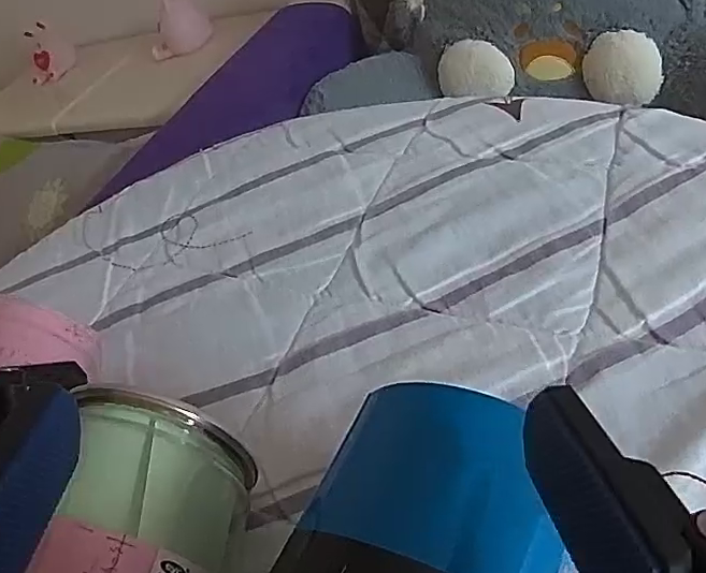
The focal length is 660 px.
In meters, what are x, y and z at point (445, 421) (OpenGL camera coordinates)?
(0.021, -0.031, -0.148)

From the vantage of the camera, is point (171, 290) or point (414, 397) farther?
point (171, 290)

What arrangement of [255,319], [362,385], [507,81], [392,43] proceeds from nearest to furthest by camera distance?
[362,385] → [255,319] → [507,81] → [392,43]

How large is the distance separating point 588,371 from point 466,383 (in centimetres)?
4.3

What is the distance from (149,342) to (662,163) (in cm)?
24.6

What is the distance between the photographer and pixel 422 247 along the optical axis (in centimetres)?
28.5

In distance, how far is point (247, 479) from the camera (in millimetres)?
197

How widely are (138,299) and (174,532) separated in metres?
0.173

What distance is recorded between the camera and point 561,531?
10.4 centimetres

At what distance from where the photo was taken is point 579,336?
227 mm

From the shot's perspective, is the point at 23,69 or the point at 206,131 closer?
the point at 206,131

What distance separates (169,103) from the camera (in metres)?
1.121

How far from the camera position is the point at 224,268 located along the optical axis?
12.37 inches

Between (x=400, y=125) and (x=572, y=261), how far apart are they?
5.85 inches

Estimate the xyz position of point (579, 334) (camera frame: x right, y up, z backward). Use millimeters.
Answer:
(81, -18, -228)

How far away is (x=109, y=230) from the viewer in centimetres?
36.9

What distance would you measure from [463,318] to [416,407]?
10.1 cm

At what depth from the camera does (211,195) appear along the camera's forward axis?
362mm

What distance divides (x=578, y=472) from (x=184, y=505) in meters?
0.112

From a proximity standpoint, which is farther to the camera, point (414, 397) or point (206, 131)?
point (206, 131)

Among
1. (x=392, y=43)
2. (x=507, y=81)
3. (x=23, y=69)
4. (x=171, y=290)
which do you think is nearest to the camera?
(x=171, y=290)

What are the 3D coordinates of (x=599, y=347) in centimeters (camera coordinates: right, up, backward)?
(8.7, -2.2, -22.2)

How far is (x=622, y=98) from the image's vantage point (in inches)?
26.95
